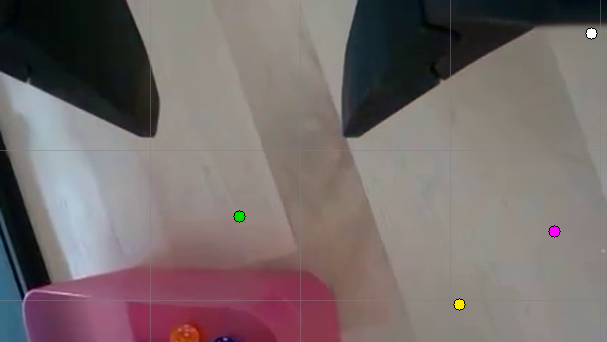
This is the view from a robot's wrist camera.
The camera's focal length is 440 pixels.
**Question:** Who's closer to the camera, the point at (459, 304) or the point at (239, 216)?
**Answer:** The point at (459, 304).

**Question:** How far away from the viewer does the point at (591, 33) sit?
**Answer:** 17.5 cm.

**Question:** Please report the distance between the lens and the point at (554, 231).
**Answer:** 18.6 cm.

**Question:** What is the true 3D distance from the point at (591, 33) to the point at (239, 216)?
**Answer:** 18.8 cm.

